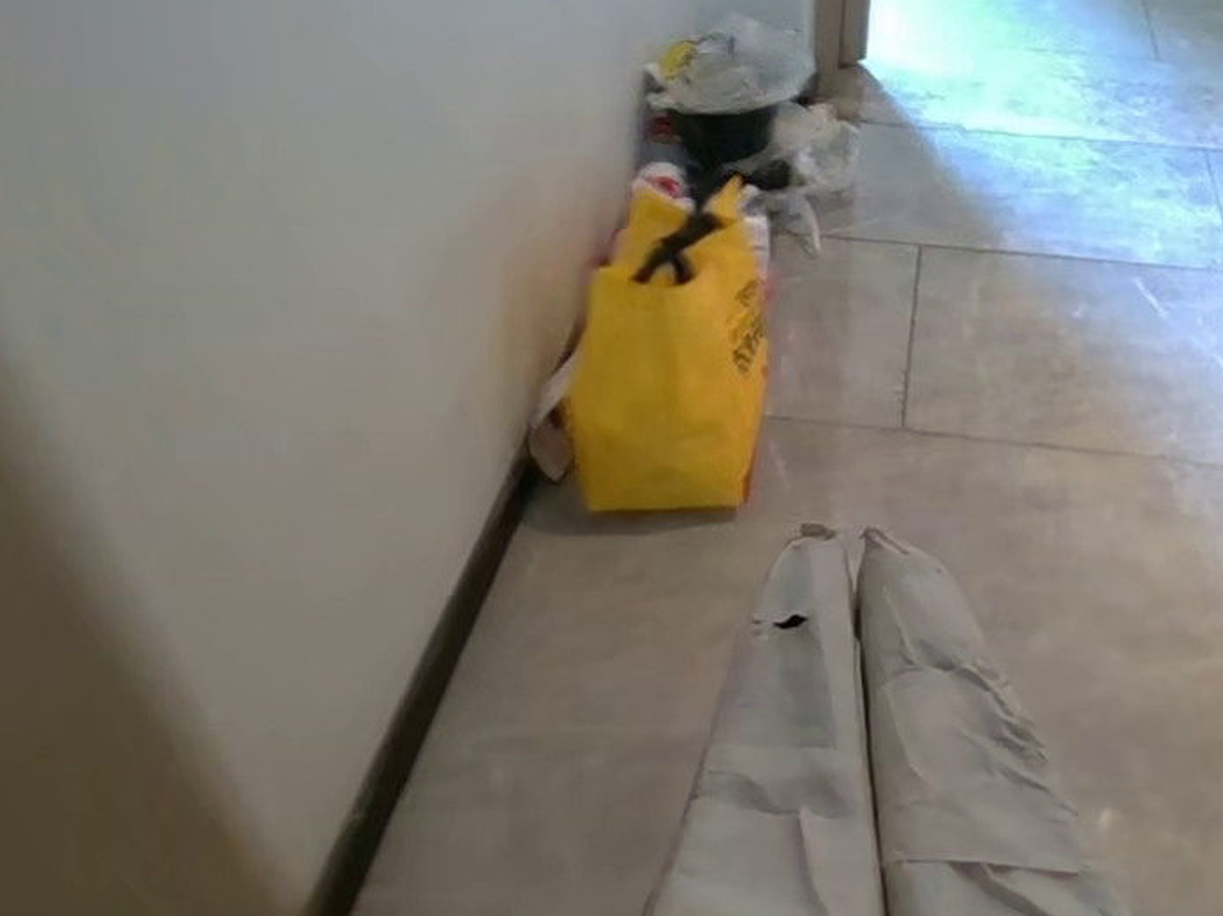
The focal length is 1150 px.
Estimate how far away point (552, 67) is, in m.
1.11
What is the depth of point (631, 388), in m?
1.01
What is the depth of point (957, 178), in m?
1.65
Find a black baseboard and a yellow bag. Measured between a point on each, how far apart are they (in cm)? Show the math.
Black baseboard: pixel (437, 659), depth ≈ 97.2 cm
Yellow bag: pixel (665, 400), depth ≈ 101.9 cm
Gap in the image plane ≈ 29.8 cm
Depth gap = 101.9 - 97.2 = 4.7 cm
Straight-line distance = sqrt(gap in the image plane^2 + depth gap^2) = sqrt(29.8^2 + 4.7^2) = 30.2 cm
